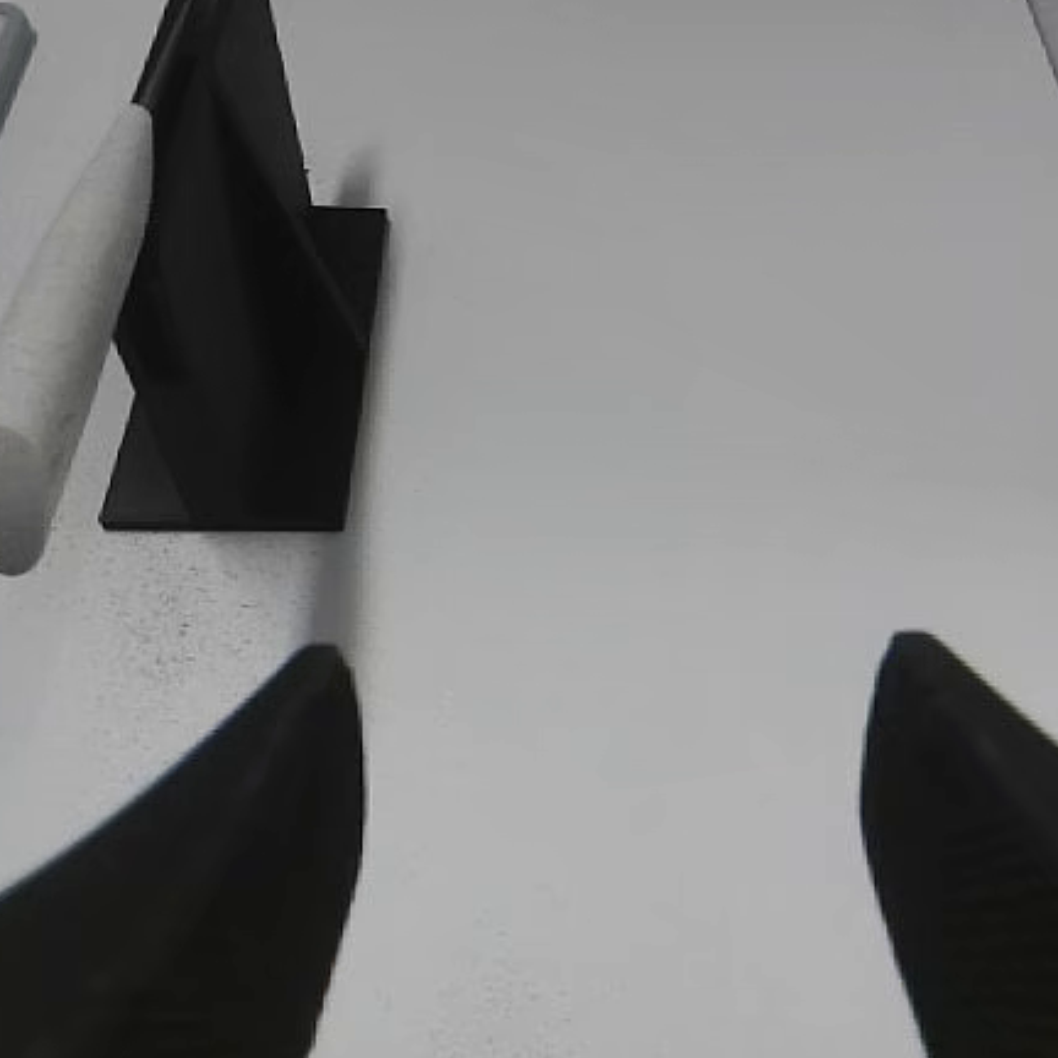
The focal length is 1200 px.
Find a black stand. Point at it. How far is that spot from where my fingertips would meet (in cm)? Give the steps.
Where the fingertips would meet: at (622, 738), depth ≈ 12.1 cm
Black stand: at (246, 324), depth ≈ 38.4 cm
Forward = object depth - fingertip depth = 38.4 - 12.1 = 26.3 cm
Right of the fingertips ≈ -12.2 cm
Down from the fingertips ≈ -7.7 cm
Distance = sqrt(forward^2 + right^2 + down^2) = sqrt(26.3^2 + (-12.2)^2 + (-7.7)^2) = 30.0 cm
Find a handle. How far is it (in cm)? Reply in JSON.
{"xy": [37, 378], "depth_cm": 24.5}
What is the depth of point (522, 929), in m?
0.33
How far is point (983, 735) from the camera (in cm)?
9.6
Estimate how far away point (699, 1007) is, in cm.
32.3
